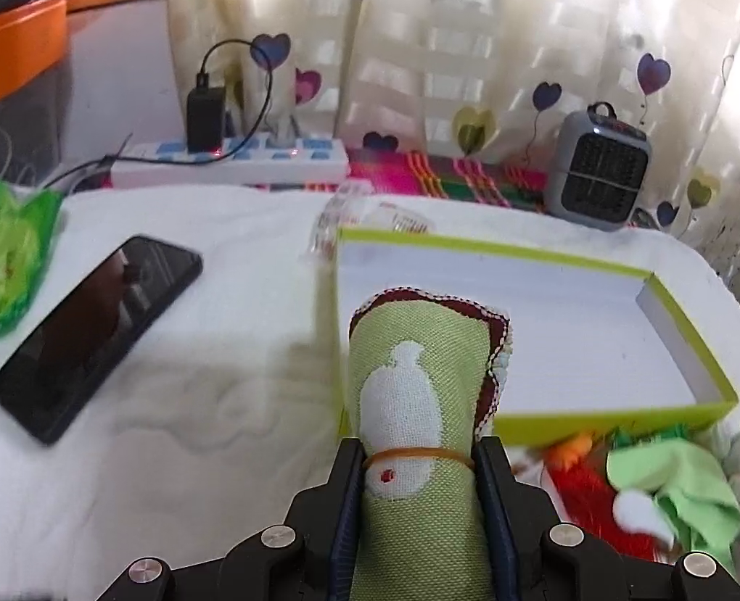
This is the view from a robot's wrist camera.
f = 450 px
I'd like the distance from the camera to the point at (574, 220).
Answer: 47.5cm
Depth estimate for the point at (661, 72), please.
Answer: 48.3cm
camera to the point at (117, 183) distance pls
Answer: 40.2cm
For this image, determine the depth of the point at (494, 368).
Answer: 12.4cm
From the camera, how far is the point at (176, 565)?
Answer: 15.6cm
